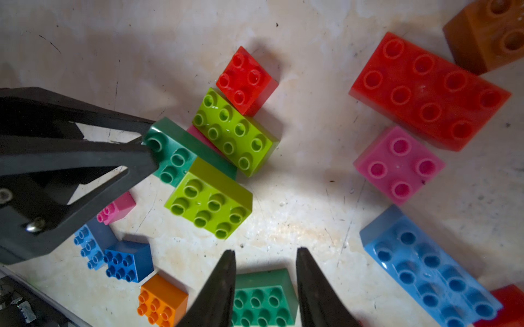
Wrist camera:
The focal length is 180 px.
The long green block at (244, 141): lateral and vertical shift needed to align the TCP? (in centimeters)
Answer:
left: 1.5 / up: 4.0
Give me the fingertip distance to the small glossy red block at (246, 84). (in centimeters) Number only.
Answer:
10.8
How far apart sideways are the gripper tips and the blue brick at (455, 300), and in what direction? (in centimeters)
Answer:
right: 10.8
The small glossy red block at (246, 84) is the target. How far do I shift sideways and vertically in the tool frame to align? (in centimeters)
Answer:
left: 1.3 / up: 7.5
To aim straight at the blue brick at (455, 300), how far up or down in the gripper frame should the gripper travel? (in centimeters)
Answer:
down: 2.4
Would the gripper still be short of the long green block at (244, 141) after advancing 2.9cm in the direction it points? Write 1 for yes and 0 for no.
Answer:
1
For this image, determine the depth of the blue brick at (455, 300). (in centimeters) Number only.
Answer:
10.3
